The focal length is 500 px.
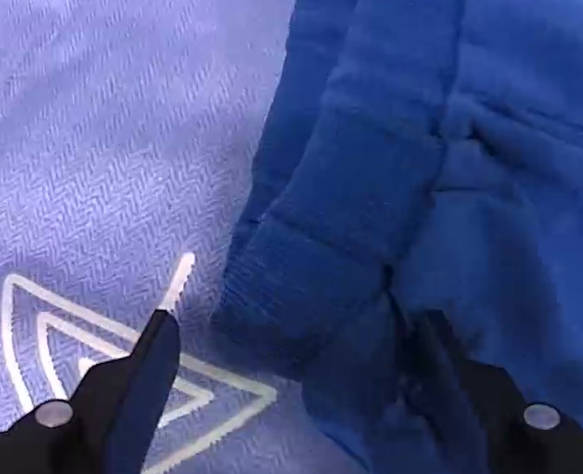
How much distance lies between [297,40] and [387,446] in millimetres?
121

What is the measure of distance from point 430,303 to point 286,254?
0.126 feet

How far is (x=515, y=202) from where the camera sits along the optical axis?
12.9 cm

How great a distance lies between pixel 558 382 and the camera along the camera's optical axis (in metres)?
0.122

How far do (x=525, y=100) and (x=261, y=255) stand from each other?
8.9 cm

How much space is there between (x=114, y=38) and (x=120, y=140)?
43 millimetres

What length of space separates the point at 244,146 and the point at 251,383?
71 mm

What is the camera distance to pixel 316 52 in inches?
5.68

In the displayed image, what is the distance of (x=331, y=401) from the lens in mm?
124

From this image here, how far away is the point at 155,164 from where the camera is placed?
15.0 centimetres

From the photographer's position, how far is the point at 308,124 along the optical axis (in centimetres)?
13.7

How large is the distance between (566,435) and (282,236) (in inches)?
3.19

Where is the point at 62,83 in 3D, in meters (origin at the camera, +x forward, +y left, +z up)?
(0.158, 0.081, 0.053)

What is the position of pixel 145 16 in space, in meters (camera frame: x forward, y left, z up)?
(0.166, 0.054, 0.080)

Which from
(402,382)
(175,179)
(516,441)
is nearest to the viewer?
(516,441)

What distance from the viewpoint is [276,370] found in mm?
131

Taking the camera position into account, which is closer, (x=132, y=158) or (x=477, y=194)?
(x=477, y=194)

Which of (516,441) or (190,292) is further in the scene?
(190,292)

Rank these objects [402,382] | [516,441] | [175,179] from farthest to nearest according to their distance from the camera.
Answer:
[175,179] > [402,382] > [516,441]

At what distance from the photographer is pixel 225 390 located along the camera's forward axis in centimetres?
13.3

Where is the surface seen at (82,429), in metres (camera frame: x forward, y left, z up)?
(0.073, 0.034, -0.032)

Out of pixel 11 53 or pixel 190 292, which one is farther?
pixel 11 53

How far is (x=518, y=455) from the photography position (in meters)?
0.072
